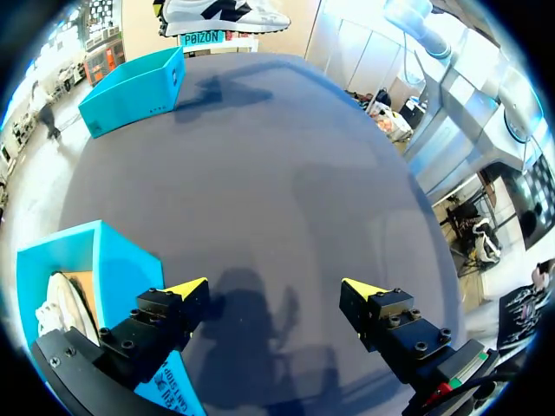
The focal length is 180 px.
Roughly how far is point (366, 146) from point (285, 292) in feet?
1.386

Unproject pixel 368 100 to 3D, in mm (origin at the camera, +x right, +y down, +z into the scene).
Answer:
(1376, -1647, 2101)

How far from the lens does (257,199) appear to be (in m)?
0.304

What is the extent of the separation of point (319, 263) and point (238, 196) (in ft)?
0.558

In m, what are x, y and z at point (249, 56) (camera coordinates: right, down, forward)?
(-0.142, -0.821, 0.704)

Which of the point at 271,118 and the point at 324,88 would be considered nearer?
the point at 271,118

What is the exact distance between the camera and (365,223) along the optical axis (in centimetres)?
31.7

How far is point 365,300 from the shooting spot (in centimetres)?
6.9

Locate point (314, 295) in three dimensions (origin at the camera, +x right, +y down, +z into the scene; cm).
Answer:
(5.6, 12.2, 24.5)

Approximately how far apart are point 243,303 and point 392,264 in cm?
27.2

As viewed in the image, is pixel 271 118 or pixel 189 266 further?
pixel 271 118

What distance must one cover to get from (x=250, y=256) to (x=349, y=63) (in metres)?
2.752

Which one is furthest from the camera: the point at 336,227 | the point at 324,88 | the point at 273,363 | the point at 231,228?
the point at 324,88

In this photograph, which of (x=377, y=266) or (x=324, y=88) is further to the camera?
(x=324, y=88)

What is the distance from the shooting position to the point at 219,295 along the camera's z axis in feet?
0.739

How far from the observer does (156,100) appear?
34.5 cm

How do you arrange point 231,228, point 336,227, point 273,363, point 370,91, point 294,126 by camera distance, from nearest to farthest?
point 273,363 → point 231,228 → point 336,227 → point 294,126 → point 370,91

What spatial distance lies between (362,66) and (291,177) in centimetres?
269.1

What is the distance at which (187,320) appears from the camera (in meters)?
0.075

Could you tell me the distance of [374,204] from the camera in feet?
1.120

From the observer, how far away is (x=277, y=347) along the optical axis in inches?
7.94

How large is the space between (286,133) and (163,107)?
0.352 meters

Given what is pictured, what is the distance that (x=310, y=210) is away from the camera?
1.020 ft
